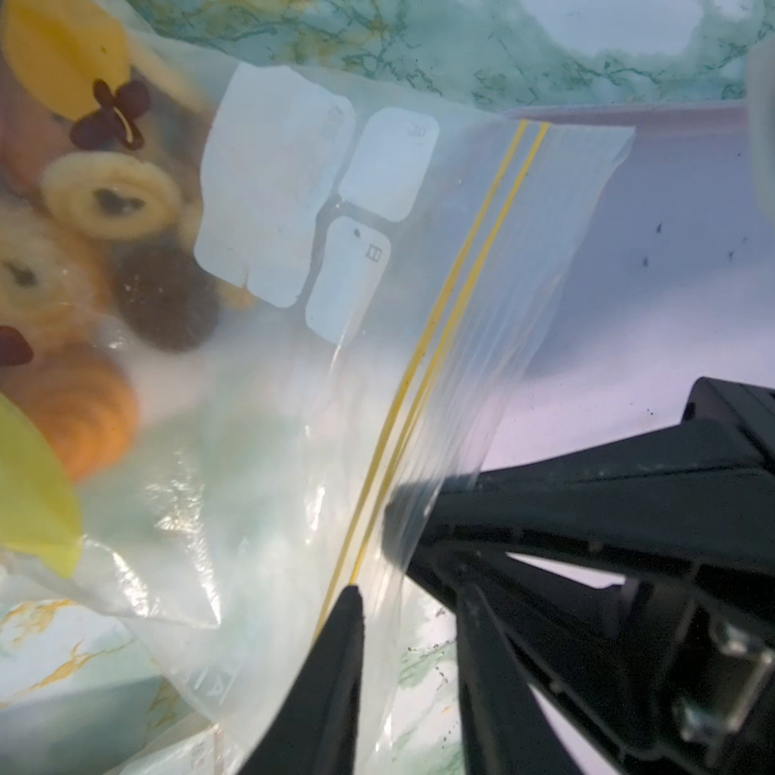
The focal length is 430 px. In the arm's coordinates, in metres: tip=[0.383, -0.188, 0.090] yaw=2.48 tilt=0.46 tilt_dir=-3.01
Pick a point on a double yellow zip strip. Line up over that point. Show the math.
Double yellow zip strip: at (378, 509)
Spot straight below the gripper: (387, 581)
Error right in the image: about 0.000 m
Error up in the image: about 0.015 m
Image right, in the arm's axes = (cos(yaw), sin(yaw)) = (cos(2.48), sin(2.48)) = (-0.789, 0.614)
Image up, in the arm's axes = (-sin(yaw), cos(yaw)) = (-0.614, -0.789)
Move = error right * image right + error up * image up = 0.000 * (-0.789, 0.614) + 0.015 * (-0.614, -0.789) = (-0.009, -0.012) m
Goal = tip + move = (0.383, -0.188) + (-0.009, -0.012) = (0.374, -0.200) m
Distance to move = sqrt((-0.009)^2 + (-0.012)^2) = 0.015 m
Lined up to begin with (within 0.02 m)? 0.015 < 0.02, so yes
